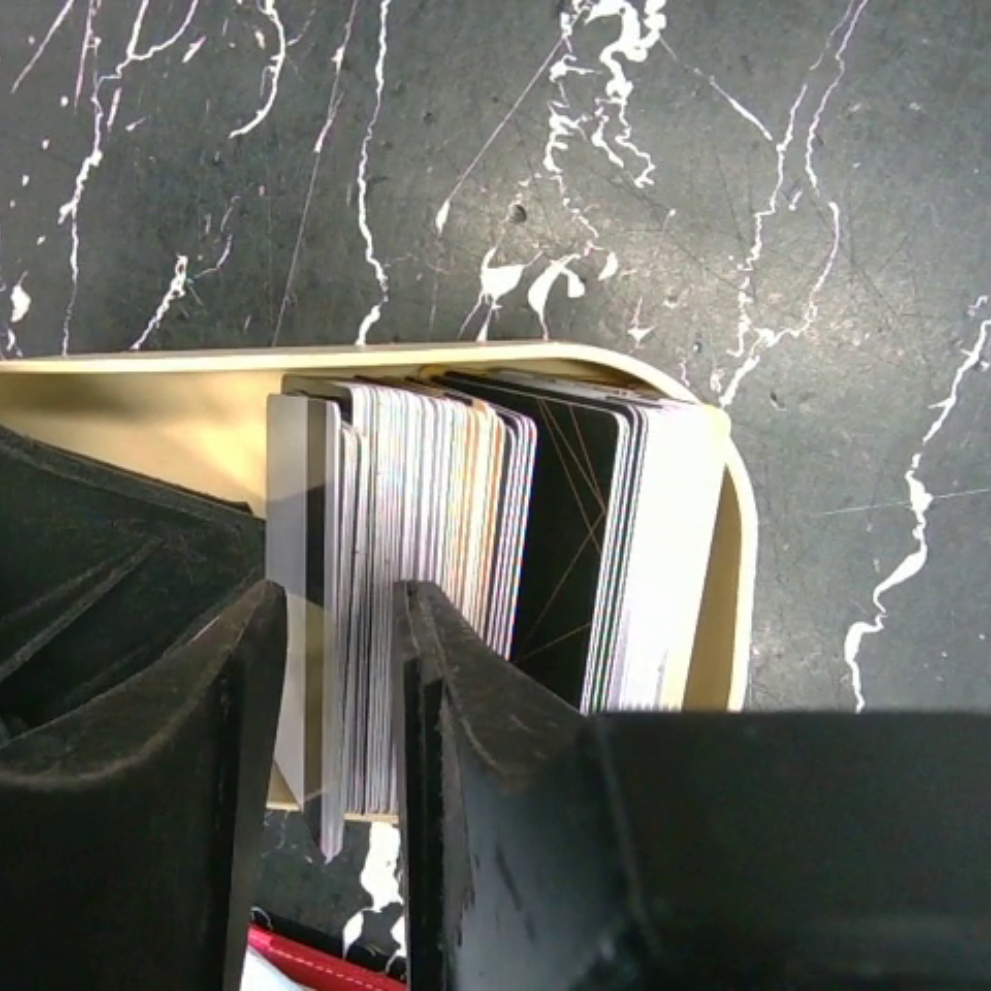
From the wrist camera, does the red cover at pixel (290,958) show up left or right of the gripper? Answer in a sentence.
Relative to the gripper, the red cover is on the left.
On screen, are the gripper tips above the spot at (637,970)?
Yes.
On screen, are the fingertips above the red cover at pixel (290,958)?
Yes.
